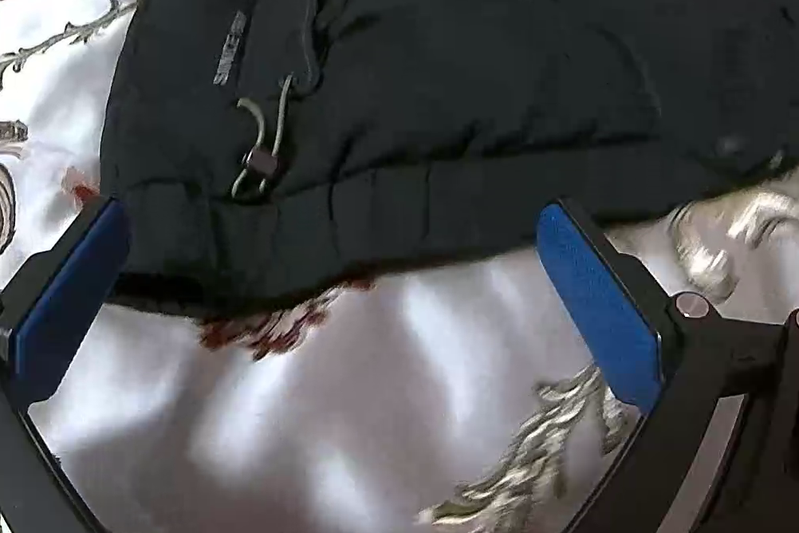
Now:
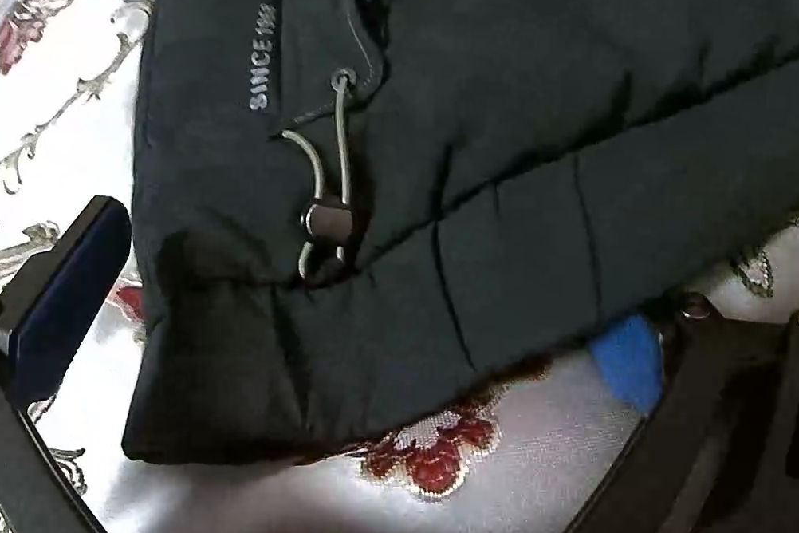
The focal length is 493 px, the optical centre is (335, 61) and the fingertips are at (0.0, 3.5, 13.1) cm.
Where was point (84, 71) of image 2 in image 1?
[74, 18]
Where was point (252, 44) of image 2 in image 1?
[225, 37]
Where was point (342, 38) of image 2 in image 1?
[294, 52]
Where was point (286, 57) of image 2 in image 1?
[248, 54]
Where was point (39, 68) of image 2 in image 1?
[34, 4]
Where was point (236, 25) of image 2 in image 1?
[213, 23]
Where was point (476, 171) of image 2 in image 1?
[365, 156]
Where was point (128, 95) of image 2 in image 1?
[114, 47]
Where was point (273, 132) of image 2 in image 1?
[230, 101]
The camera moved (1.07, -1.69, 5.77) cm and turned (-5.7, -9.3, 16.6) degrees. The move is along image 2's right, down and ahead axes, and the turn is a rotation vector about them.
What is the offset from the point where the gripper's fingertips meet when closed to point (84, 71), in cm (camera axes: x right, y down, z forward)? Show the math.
Match in image 1: (74, 18)
Lens distortion: too large to triangulate
Depth ≈ 22.7 cm
Right of the camera ≈ -12.8 cm
Down from the camera ≈ 0.5 cm
From the fingertips = (right, down, depth) − fingertips = (-12.8, 0.5, 22.7) − (0.0, 3.5, 13.1) = (-12.8, -3.0, 9.6) cm
Would closing now pinch that exact spot? no
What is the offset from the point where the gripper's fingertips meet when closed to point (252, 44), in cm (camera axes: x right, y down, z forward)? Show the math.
Match in image 1: (225, 37)
Lens distortion: small
Without the rotation = (225, 37) rotated by (5.7, 9.3, -16.6) degrees = (296, 10)
Parallax in x = 296 − 252 = 44 px
Pixels from centre = 296 − 335 = -39 px
Depth = (focal length × move right − pixels from centre × move ahead) ÷ parallax = (493 × 1.07 − (-39) × 5.77) ÷ 44 = (527.51 − (-225.03)) ÷ 44 = 752.54 ÷ 44 = 17.1 cm
Right of the camera = (x − centre x) × depth ÷ focal length = (252 − 335) × 17.1 ÷ 493 = -2.9 cm
Down from the camera = (y − centre y) × depth ÷ focal length = (44 − 61) × 17.1 ÷ 493 = -0.6 cm
From the fingertips = (right, down, depth) − fingertips = (-2.9, -0.6, 17.1) − (0.0, 3.5, 13.1) = (-2.9, -4.1, 4.0) cm
Would closing now pinch that exact spot? no
